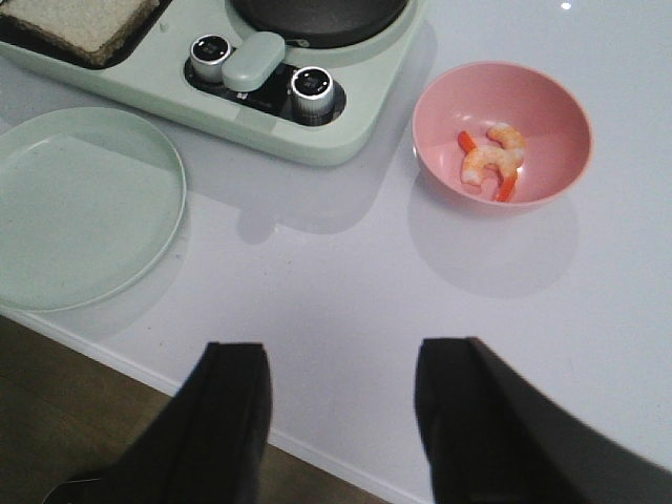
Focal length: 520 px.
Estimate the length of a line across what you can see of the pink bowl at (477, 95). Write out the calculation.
True size ≈ 13.0 cm
Edges: (415, 146), (589, 125)
Size in pixels = √((589 - 415)² + (146 - 125)²) = 175 px
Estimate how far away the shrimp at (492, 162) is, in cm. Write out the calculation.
True size ≈ 5.2 cm
Edges: (462, 165), (523, 160)
Size in pixels = √((523 - 462)² + (165 - 160)²) = 61 px
Distance from the camera = focal length · true size / size in pixels = 520 · 5.2 / 61 = 44.3 cm
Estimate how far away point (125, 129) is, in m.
0.448
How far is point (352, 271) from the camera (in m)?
0.407
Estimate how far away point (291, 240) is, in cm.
41.8
